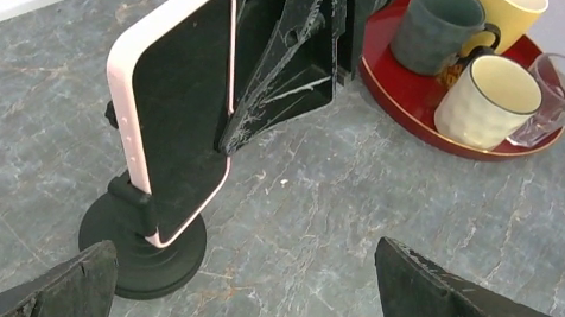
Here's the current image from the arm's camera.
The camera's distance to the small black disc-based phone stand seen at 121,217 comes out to 25.7 cm.
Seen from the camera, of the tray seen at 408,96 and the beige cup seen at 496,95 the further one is the tray.
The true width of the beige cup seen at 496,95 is 10.8 cm.
